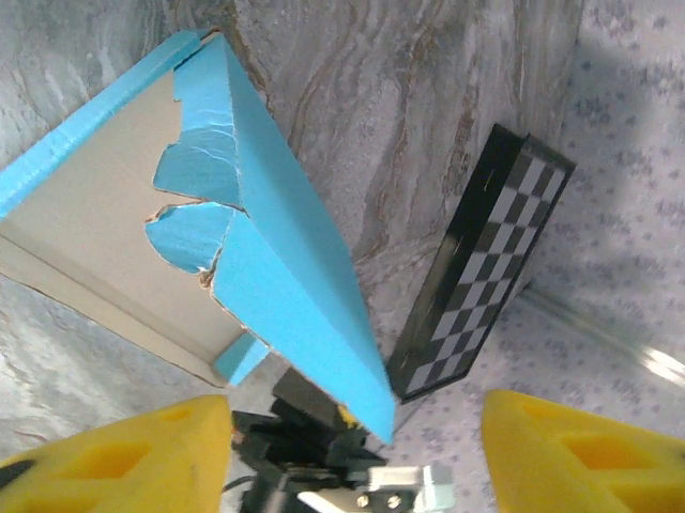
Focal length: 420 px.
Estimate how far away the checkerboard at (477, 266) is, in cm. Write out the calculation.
Real size ≈ 34.7 cm
Endpoints: (417, 394), (537, 141)
Size in the image = √((537 - 417)² + (394 - 141)²) = 280 px
Depth = focal length × real size / size in the image = 420 × 34.7 / 280 = 52.1 cm
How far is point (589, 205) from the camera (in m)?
0.65
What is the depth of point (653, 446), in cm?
6.4
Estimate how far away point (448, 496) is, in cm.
24.1
